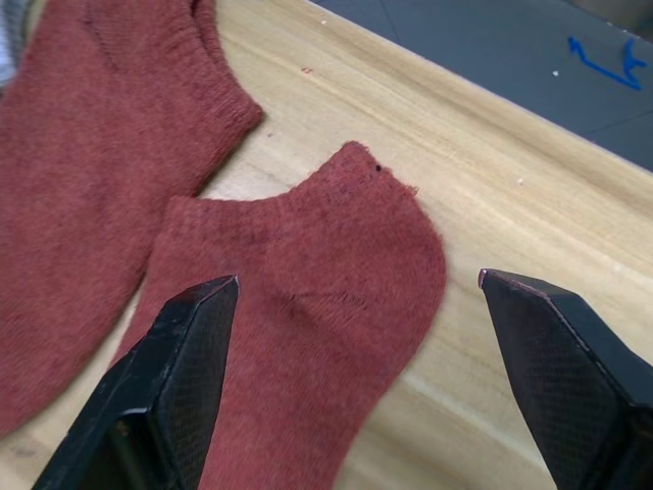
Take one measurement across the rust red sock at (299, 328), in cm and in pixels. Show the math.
True size ≈ 9.2 cm
Edge pixels: (157, 239), (389, 385)
Size in pixels = sqrt((389 - 157)^2 + (385 - 239)^2) = 274 px
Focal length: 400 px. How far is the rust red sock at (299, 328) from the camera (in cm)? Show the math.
Depth = focal length * true size / size in pixels = 400 * 9.2 / 274 = 13.4 cm
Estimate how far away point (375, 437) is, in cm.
12.9
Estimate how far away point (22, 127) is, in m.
0.143
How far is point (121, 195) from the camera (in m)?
0.140
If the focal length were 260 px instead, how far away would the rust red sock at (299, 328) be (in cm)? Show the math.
Depth = focal length * true size / size in pixels = 260 * 9.2 / 274 = 8.7 cm
